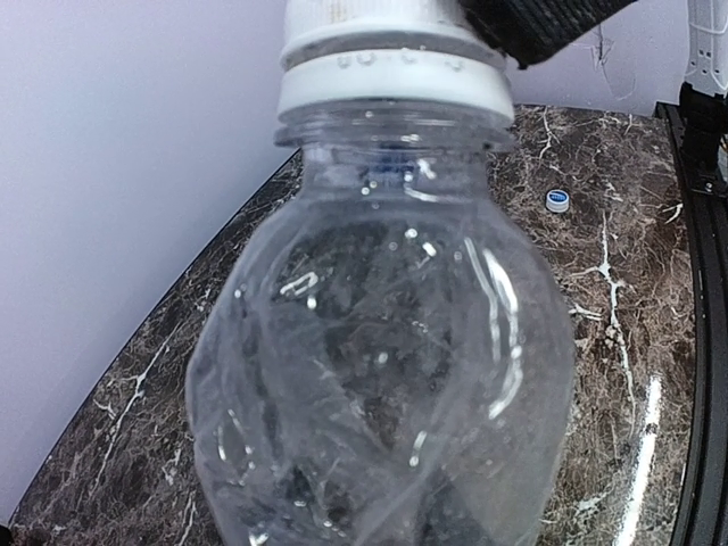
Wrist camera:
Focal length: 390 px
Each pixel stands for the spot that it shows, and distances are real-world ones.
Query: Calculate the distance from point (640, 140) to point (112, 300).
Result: 89.4 cm.
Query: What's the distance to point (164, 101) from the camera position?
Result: 54.0 cm.
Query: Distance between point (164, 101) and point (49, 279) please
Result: 32.9 cm.
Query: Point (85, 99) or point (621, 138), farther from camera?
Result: Point (621, 138).
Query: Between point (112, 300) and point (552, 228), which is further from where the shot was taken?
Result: Point (112, 300).
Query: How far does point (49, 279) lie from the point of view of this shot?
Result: 43.8 cm.
